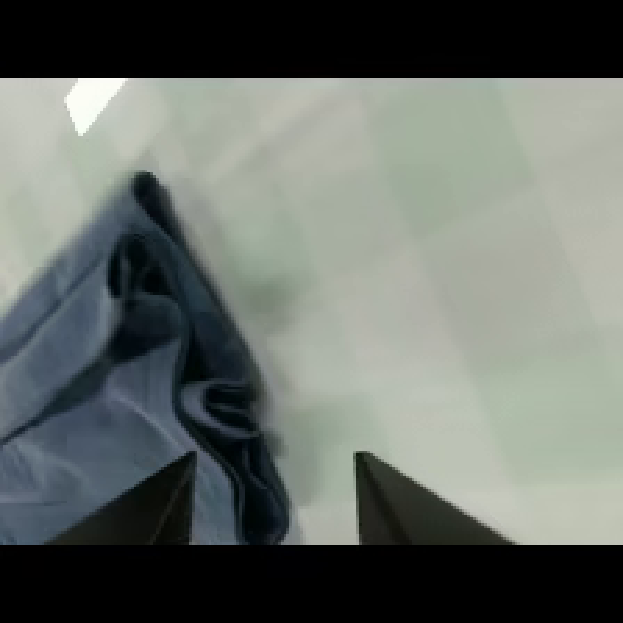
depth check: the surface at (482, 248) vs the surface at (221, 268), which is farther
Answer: The surface at (221, 268) is the more distant one.
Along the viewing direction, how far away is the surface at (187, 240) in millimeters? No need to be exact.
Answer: It's 289 mm away.
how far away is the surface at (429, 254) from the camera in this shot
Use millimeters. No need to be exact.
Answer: Roughly 211 mm.
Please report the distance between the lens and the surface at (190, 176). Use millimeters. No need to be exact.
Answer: 276 mm.
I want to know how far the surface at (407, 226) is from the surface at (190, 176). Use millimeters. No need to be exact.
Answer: About 107 mm.
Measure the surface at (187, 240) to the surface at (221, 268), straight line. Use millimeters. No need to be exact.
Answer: My estimate is 23 mm.
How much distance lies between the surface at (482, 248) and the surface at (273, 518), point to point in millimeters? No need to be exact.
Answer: Just about 155 mm.
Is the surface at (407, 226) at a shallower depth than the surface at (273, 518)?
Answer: Yes.
